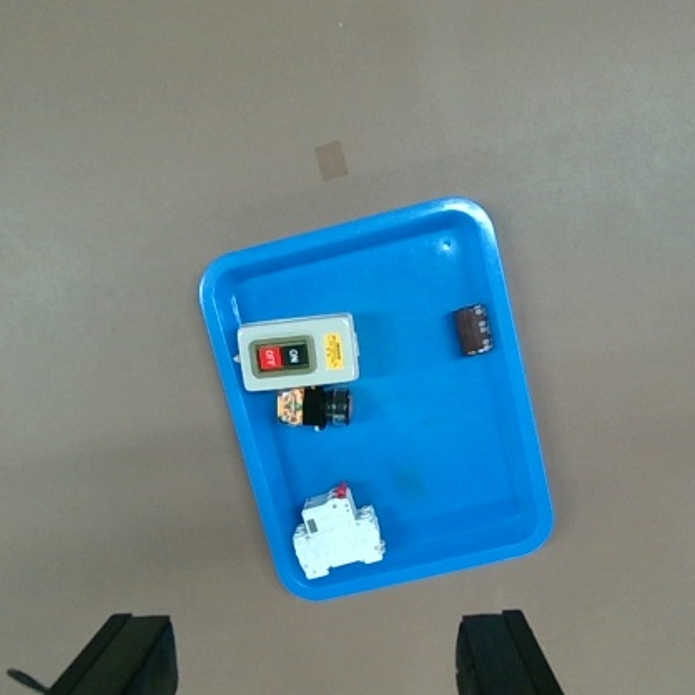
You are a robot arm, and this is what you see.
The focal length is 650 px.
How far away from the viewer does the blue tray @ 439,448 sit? 24.0in
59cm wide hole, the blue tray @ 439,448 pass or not yep
